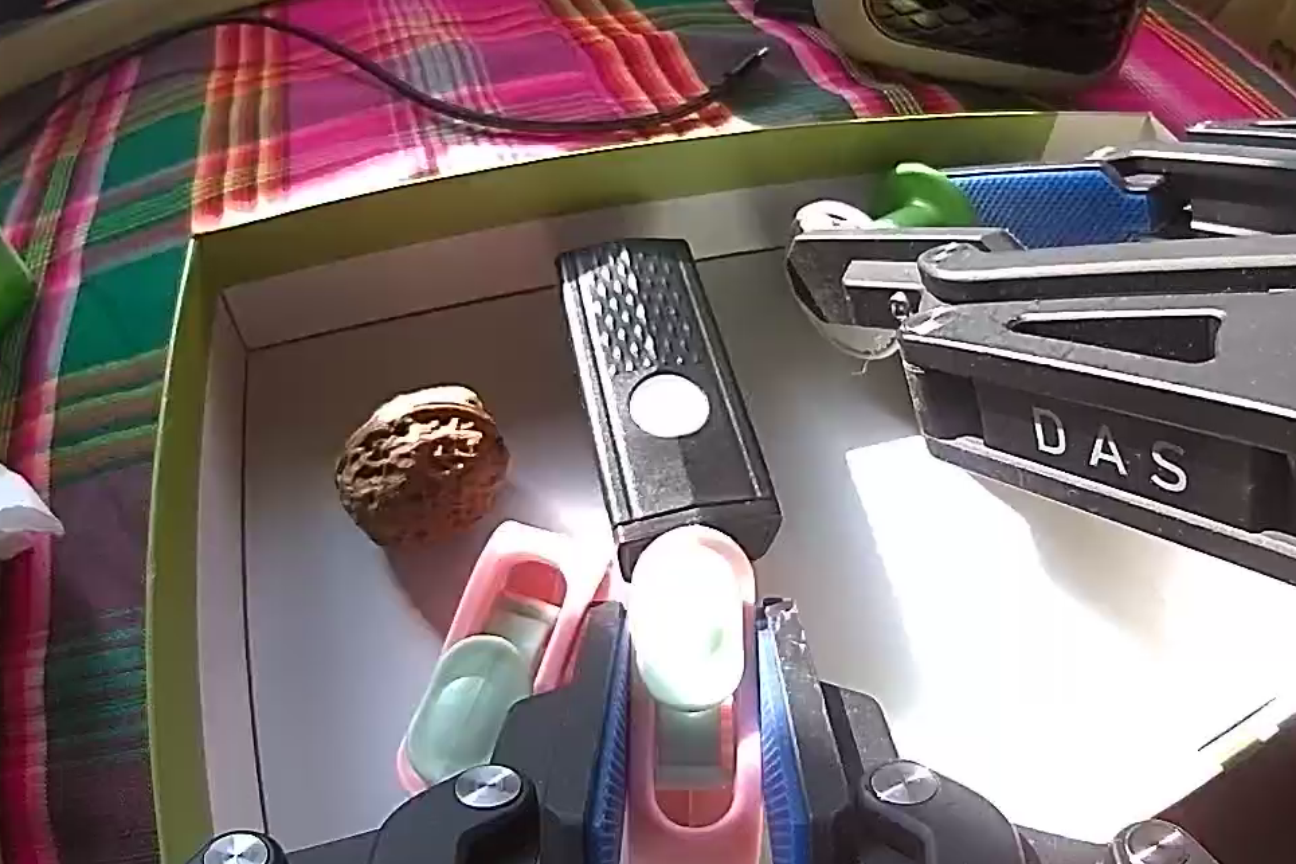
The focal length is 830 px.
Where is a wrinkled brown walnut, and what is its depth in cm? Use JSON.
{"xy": [423, 465], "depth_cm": 12.5}
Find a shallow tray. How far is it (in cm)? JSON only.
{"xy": [180, 444], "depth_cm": 11.7}
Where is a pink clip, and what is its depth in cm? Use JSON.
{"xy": [490, 659], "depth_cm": 10.8}
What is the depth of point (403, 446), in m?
0.126
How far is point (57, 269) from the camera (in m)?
0.181
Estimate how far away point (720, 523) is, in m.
0.126
